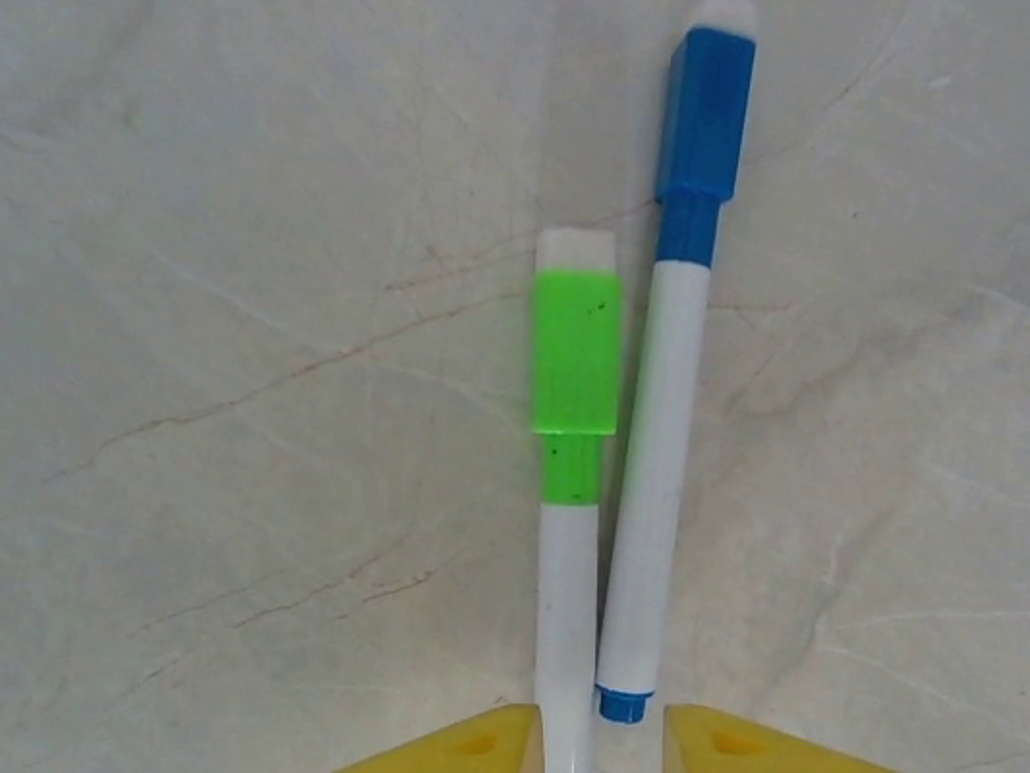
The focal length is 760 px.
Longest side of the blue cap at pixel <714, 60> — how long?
Maybe 34 mm.
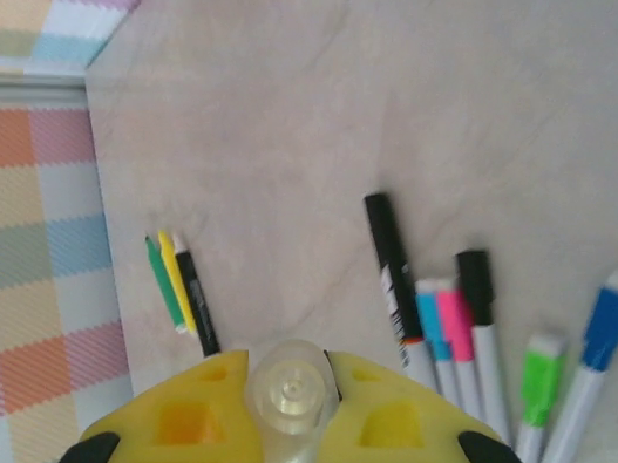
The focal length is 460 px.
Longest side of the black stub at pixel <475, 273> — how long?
Maybe 36 mm.
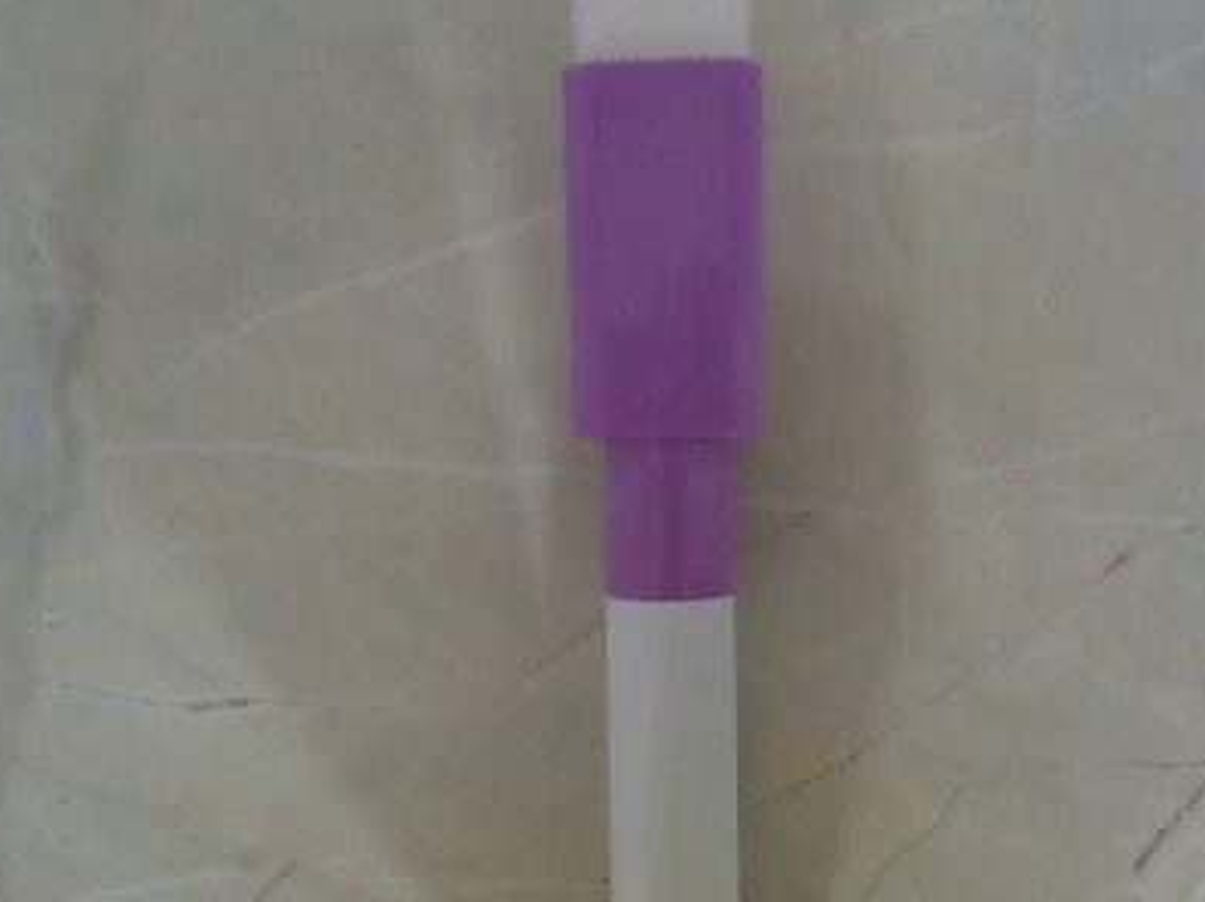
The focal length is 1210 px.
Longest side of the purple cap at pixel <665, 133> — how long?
Maybe 34 mm.
